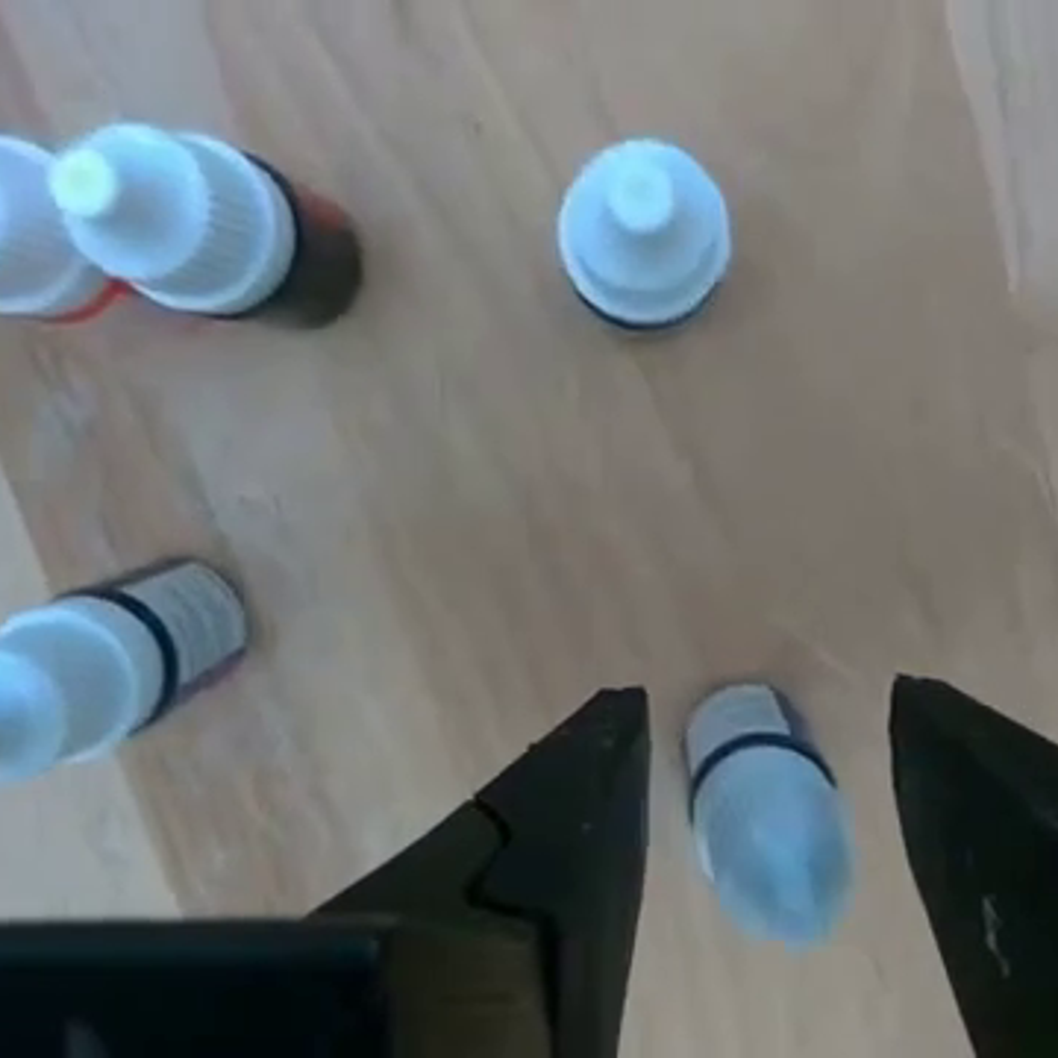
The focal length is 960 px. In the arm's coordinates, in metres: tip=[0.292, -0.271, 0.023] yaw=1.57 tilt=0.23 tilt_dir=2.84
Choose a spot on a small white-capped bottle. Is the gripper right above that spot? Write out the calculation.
Small white-capped bottle: at (36, 700)
Spot straight below the gripper: (732, 646)
Error right in the picture ≈ -0.074 m
Error up in the picture ≈ 0.005 m, ignoring height (the point only appears below the landing spot because of the viewpoint)
Picture right, in the arm's axes = (cos(yaw), sin(yaw)) = (cos(1.57), sin(1.57)) = (0.001, 1.000)
Picture up, in the arm's axes = (-sin(yaw), cos(yaw)) = (-1.000, 0.001)
Move = error right × picture right + error up × picture up = -0.074 × (0.001, 1.000) + 0.005 × (-1.000, 0.001) = (-0.005, -0.074) m
Target = tip + move = (0.292, -0.271) + (-0.005, -0.074) = (0.287, -0.345) m
Length of the move = √((-0.005)² + (-0.074)²) = 0.074 m
Lined up (within 0.02 m)? 0.074 ≥ 0.02, so no
